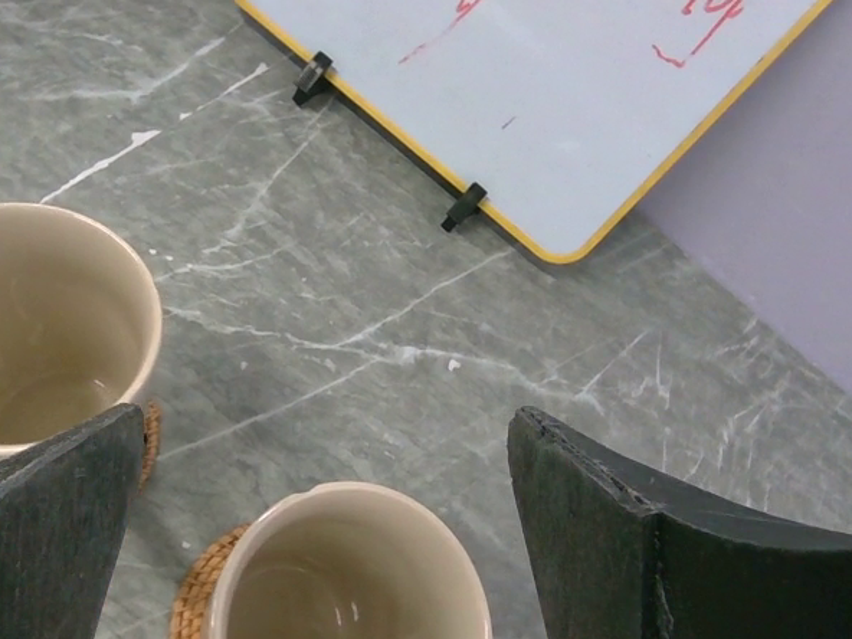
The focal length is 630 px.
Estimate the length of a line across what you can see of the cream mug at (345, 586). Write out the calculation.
Actual span: about 8.8 cm
Endpoints: (216, 586), (481, 586)
Span in pixels = 481 - 216 = 265 px
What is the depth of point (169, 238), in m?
0.400
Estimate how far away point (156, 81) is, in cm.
45.0
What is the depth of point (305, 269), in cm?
42.0
